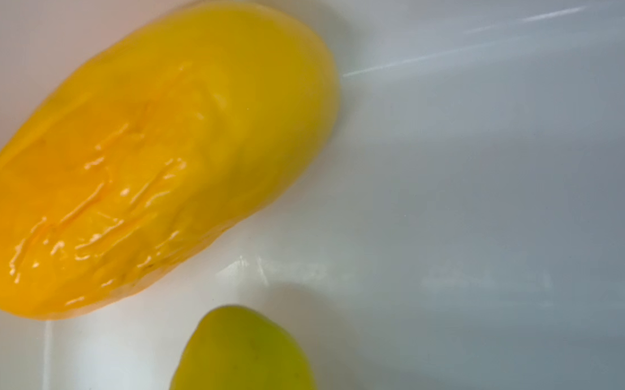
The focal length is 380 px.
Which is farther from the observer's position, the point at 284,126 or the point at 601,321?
the point at 601,321

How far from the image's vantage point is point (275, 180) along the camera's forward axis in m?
0.101

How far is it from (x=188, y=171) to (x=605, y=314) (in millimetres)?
112

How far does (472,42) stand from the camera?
4.73 inches

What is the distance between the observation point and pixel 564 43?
0.118m

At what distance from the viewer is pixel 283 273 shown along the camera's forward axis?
5.06 inches

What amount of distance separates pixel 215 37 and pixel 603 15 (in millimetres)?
98

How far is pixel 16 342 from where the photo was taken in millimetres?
108

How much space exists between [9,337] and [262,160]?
0.334 ft

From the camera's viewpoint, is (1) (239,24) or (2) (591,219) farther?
(2) (591,219)

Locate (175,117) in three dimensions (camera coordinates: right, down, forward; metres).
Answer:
(-0.032, -0.017, 0.084)

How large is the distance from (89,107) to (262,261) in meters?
0.072

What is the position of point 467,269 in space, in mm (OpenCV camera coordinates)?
(43, 20, 120)

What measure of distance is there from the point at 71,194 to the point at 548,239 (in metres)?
0.126

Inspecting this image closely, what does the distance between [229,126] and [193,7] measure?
0.133 ft

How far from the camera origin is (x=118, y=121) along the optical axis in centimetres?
8.4

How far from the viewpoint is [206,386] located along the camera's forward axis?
0.080m

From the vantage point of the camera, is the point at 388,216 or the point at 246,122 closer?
the point at 246,122

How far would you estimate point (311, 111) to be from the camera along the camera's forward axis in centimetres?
9.9

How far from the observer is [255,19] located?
3.68 inches

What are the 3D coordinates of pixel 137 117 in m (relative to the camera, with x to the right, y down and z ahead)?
(-0.042, -0.017, 0.084)
